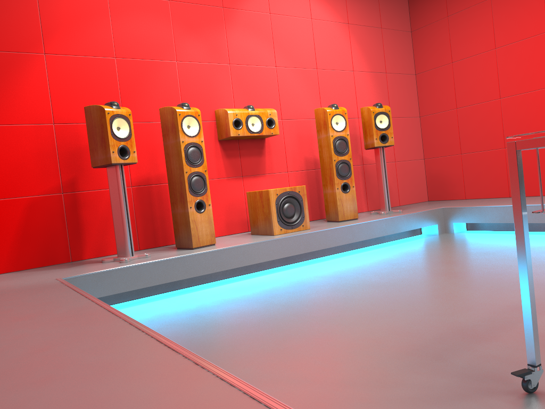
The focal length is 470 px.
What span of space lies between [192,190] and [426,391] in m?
2.34

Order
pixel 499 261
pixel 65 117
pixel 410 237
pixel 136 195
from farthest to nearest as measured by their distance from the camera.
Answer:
pixel 410 237 → pixel 136 195 → pixel 65 117 → pixel 499 261

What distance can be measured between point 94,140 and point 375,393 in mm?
2480

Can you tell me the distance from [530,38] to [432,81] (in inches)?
44.6

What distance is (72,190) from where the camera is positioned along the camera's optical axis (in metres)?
3.43

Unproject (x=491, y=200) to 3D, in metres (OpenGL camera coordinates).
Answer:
(2.17, 0.04, -4.68)

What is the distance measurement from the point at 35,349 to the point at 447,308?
1646 mm

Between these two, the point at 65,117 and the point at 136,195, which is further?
the point at 136,195

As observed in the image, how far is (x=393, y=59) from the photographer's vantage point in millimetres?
5354

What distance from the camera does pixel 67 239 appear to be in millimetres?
3408

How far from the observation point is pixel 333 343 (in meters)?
1.83

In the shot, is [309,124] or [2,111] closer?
[2,111]

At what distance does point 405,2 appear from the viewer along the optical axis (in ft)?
18.0

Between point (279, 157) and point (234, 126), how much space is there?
686 millimetres

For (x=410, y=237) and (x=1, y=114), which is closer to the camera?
(x=1, y=114)

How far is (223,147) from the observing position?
4128mm

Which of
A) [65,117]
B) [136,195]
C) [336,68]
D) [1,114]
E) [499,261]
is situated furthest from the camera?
[336,68]

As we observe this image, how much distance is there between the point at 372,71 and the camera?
17.0 feet

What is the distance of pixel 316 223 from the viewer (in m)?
4.28

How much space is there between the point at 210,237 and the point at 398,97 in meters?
3.09

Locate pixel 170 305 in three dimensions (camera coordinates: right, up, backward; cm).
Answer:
(-60, -60, -279)

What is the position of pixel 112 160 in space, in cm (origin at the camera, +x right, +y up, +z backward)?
(-103, 28, -303)

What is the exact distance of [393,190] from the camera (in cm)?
529
